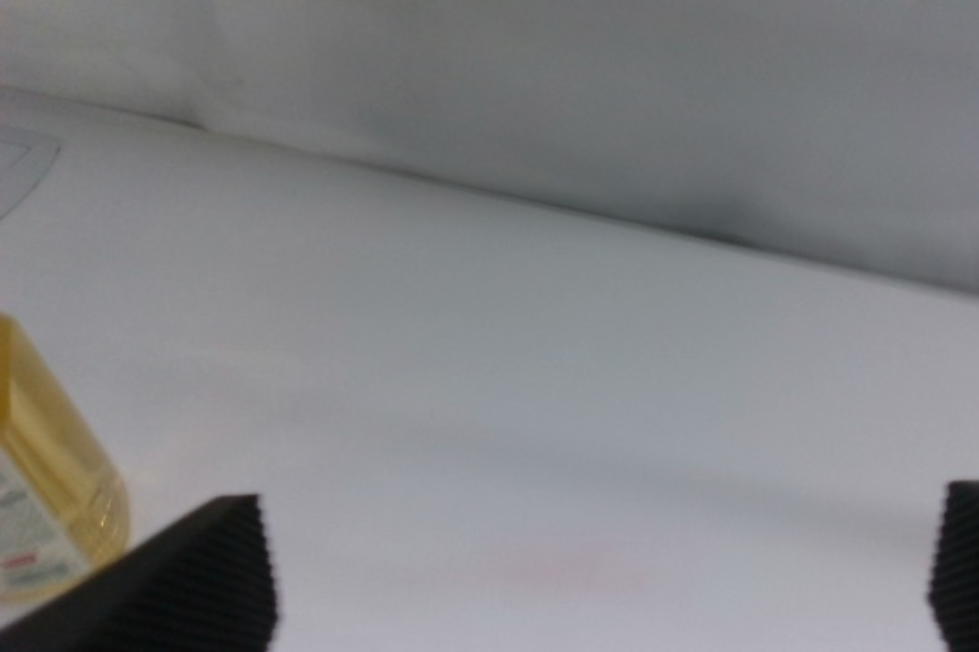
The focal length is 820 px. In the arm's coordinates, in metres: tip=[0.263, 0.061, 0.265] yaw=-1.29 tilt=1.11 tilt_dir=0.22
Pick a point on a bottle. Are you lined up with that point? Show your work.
Bottle: at (44, 489)
Going straight down, the gripper lands: below the picture
Gap right in the picture ≈ -0.187 m
Gap up in the picture ≈ 0.108 m
Picture right, in the arm's axes = (cos(yaw), sin(yaw)) = (cos(-1.29), sin(-1.29)) = (0.277, -0.961)
Picture up, in the arm's axes = (-sin(yaw), cos(yaw)) = (0.961, 0.277)
Move = gap right * picture right + gap up * picture up = -0.187 * (0.277, -0.961) + 0.108 * (0.961, 0.277) = (0.052, 0.210) m
New position = tip + move = (0.263, 0.061) + (0.052, 0.210) = (0.315, 0.271) m
Length of the move = sqrt(0.052^2 + 0.210^2) = 0.216 m
Lined up (within 0.02 m)? 0.216 >= 0.02, so no
